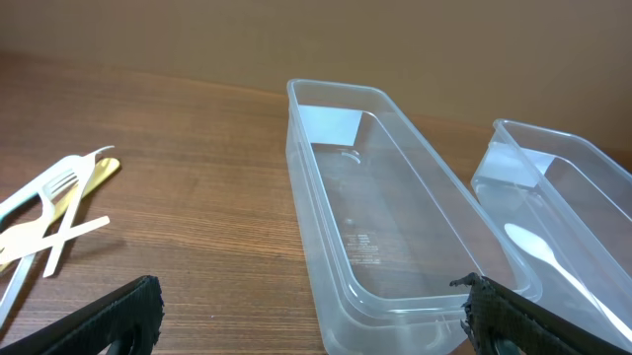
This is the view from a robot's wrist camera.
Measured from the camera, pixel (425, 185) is 328mm away.
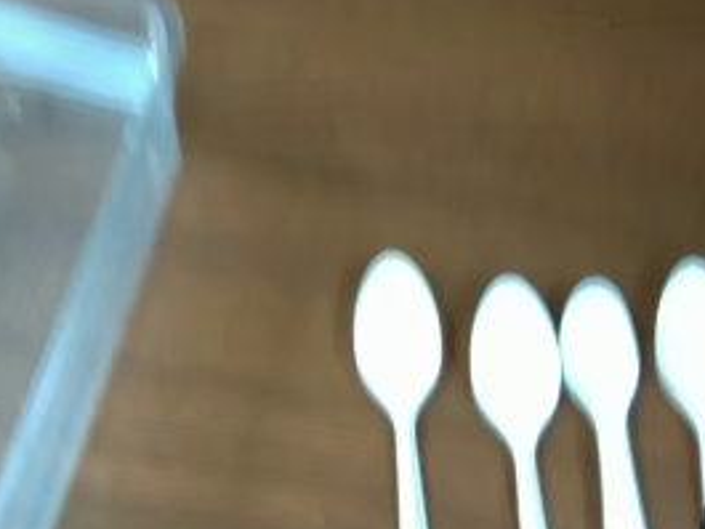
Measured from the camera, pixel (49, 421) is 358mm away.
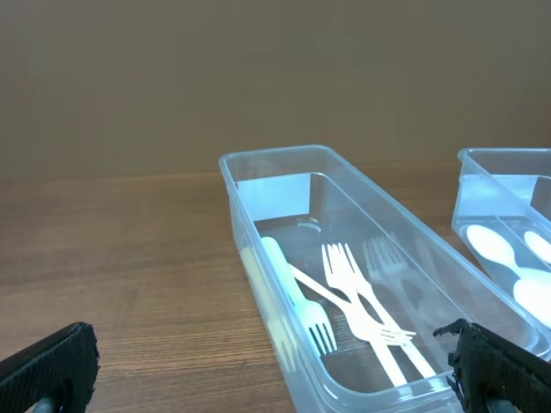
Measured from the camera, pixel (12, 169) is 579mm away.
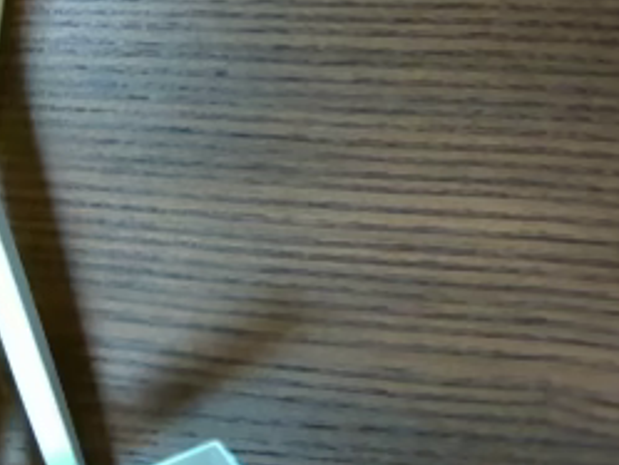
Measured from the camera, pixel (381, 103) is 129mm away.
